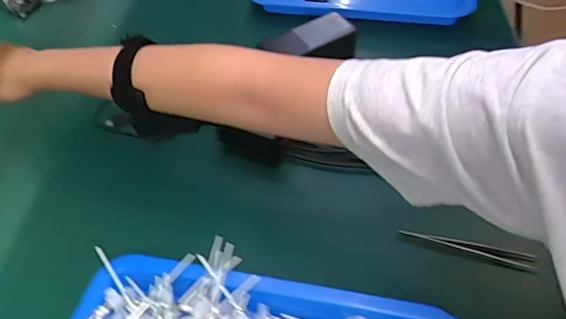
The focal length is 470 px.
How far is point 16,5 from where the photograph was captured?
776 mm

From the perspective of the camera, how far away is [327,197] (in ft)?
1.653

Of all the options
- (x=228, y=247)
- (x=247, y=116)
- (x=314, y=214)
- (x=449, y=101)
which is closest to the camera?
(x=449, y=101)

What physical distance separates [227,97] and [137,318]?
0.666 ft

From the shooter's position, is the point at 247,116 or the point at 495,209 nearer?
the point at 495,209

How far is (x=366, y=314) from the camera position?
39.2cm

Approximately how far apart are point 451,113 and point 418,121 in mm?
20

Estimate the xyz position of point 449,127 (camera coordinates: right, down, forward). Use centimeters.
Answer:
(9.9, -1.9, 27.6)

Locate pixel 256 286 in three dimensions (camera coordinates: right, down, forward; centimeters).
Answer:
(-2.3, 11.0, 40.2)

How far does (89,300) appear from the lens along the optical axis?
1.342 ft

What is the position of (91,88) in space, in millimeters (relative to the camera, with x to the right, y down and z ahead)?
(-177, -65, 428)

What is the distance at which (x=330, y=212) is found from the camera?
0.503 meters

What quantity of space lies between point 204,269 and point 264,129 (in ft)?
0.459

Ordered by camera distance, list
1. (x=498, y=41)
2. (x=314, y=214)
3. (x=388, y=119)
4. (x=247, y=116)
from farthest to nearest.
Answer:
(x=498, y=41), (x=314, y=214), (x=247, y=116), (x=388, y=119)

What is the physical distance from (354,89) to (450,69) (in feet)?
0.209

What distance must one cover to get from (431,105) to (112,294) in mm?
314

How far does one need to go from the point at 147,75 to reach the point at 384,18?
0.415 m

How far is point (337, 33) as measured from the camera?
0.606 m

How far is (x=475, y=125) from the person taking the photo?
26.4 centimetres

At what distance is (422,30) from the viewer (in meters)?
0.684

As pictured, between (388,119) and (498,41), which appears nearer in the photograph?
(388,119)

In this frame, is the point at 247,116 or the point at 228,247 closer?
the point at 247,116

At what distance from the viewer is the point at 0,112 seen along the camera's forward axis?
0.559 m
